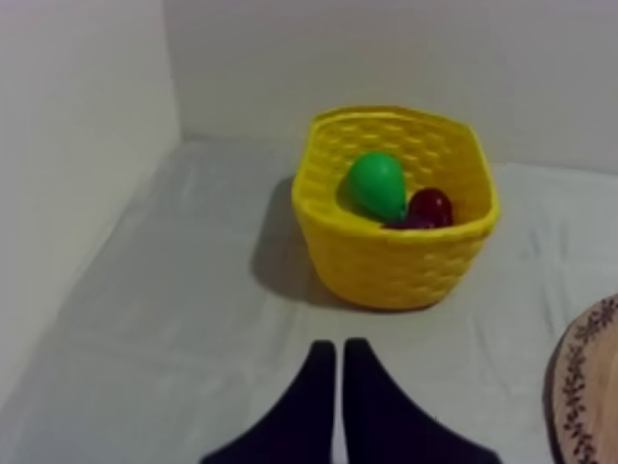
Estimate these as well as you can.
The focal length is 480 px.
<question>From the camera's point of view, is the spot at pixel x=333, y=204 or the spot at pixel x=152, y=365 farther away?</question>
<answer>the spot at pixel x=333, y=204</answer>
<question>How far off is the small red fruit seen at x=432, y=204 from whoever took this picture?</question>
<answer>0.509 meters</answer>
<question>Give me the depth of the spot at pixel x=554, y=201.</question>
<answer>0.578 meters</answer>
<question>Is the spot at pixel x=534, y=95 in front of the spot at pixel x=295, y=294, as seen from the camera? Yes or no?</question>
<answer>no</answer>
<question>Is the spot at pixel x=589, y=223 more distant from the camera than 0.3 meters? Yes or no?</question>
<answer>yes</answer>
